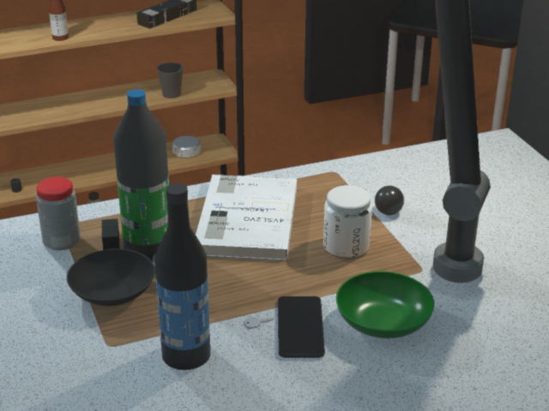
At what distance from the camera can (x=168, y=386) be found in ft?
4.845

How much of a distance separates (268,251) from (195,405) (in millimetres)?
387

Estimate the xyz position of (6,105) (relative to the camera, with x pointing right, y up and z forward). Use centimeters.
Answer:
(-75.2, 28.0, 277.2)

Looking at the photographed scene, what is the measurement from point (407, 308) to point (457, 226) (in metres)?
0.165

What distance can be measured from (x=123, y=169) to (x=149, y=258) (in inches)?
7.02

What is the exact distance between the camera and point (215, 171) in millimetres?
3364

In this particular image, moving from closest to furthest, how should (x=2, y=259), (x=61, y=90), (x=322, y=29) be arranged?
(x=2, y=259) → (x=322, y=29) → (x=61, y=90)

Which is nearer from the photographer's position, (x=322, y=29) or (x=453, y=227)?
(x=453, y=227)

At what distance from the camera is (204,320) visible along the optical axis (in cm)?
148.0

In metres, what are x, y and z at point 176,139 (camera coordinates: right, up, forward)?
(-0.297, 0.199, 2.991)

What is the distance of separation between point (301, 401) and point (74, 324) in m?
0.404

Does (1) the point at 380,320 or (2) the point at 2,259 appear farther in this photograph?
(2) the point at 2,259

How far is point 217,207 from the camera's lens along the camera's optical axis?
1.857m

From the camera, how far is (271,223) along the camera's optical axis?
1.810m

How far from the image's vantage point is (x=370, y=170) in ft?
6.643

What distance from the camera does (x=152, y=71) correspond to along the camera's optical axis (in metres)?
4.058

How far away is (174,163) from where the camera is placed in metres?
2.942
